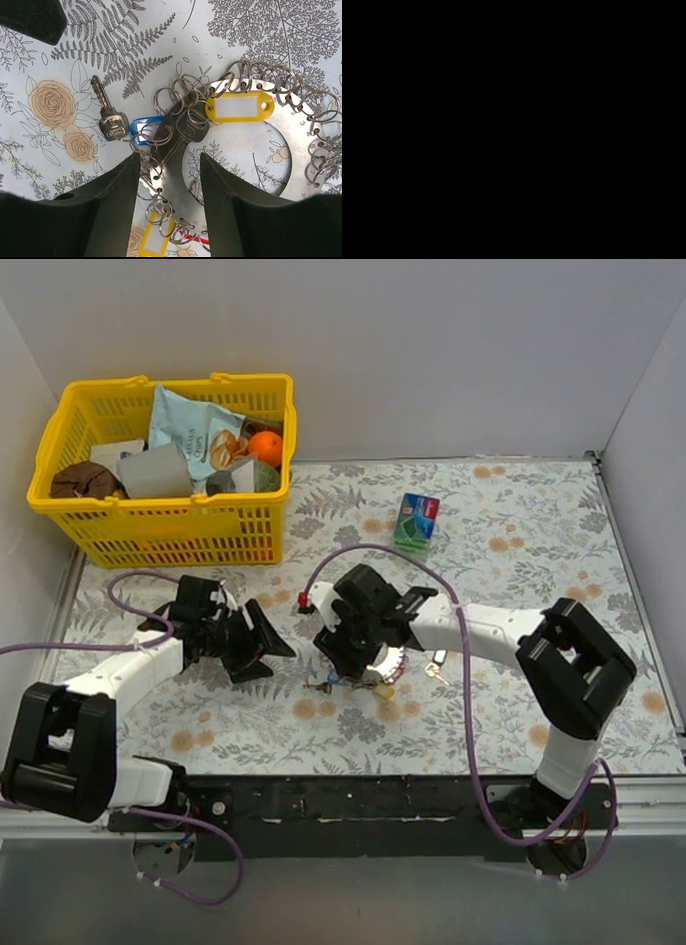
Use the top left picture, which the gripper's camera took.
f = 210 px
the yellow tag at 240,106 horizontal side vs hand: Right.
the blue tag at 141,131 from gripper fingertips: 36 mm.
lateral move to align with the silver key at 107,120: Left: 50 mm.
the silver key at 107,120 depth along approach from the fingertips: 34 mm.
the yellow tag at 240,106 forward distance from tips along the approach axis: 30 mm.
